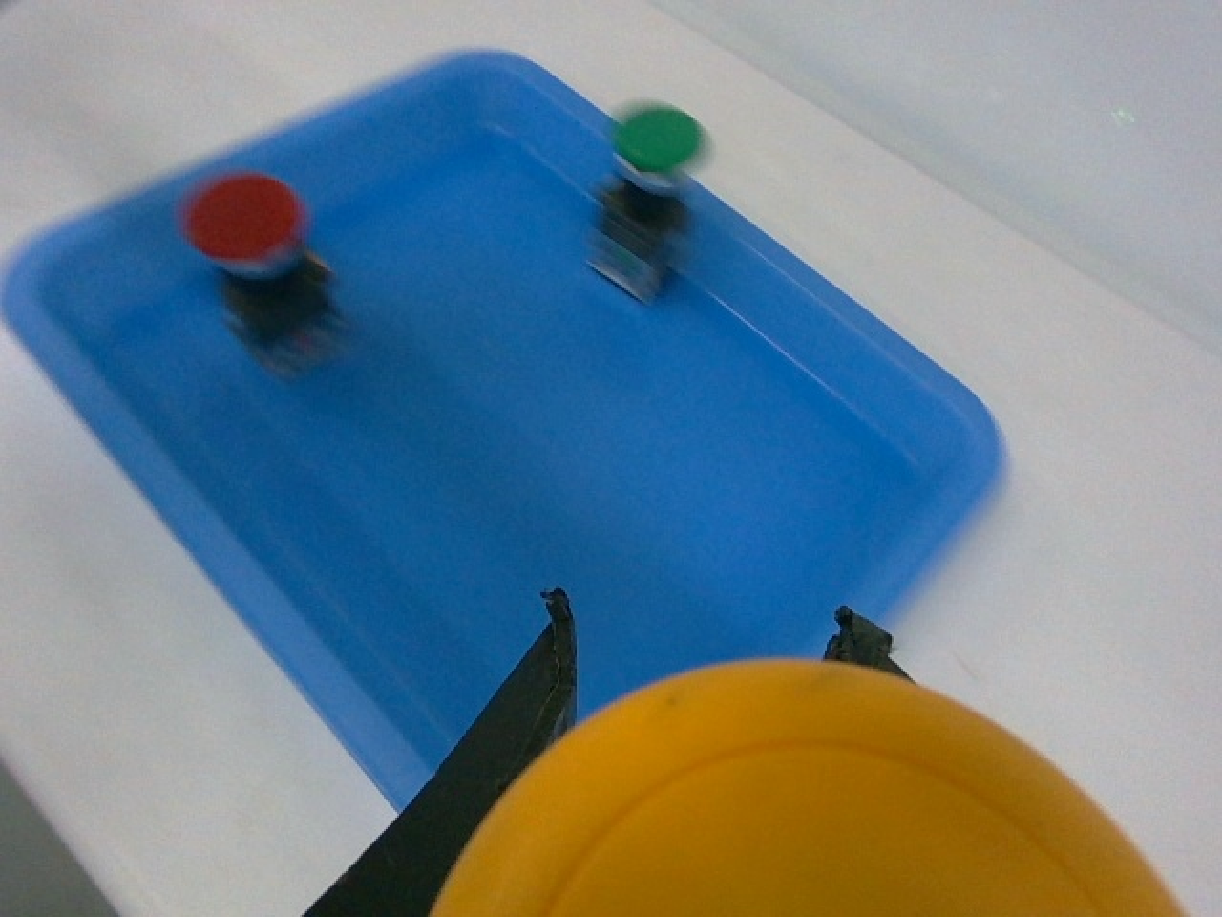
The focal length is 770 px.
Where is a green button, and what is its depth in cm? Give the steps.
Location: (659, 134)
Endpoints: (613, 138), (701, 138)
Size in pixels = 701 - 613 = 88 px
Physical size ≈ 3.4 cm
Distance from the camera = focal length · physical size / size in pixels = 770 · 3.4 / 88 = 29.8 cm
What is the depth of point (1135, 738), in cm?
28.1
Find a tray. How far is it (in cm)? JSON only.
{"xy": [728, 459], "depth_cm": 31.7}
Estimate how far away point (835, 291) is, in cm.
33.1
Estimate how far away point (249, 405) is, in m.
0.300
